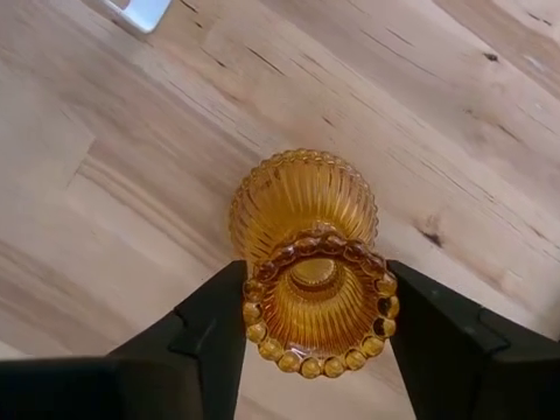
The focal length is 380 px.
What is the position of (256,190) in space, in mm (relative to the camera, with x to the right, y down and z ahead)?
(-10, -8, 165)

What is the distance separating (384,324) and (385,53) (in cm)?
13.7

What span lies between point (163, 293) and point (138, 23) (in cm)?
13.3

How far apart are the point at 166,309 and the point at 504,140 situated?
0.632 feet

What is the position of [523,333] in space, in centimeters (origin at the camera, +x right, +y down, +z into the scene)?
(4.2, 2.1, 6.4)

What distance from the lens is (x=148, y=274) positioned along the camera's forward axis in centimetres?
20.0

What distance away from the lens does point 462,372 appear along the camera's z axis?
0.215ft

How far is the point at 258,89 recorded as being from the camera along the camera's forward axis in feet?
0.596

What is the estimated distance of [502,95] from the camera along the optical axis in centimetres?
18.0

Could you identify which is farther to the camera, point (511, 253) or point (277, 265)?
point (511, 253)

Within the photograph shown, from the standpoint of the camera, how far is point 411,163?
186mm

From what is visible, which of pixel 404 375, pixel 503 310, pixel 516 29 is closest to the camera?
pixel 404 375

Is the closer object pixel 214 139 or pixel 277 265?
pixel 277 265

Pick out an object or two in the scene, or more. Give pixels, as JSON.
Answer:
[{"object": "amber-orange cup", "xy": [306, 233]}]

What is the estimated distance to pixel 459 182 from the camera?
7.39 inches

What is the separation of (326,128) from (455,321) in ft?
0.429

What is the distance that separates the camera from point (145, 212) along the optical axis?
194 millimetres

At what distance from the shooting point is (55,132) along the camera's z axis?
0.188 m
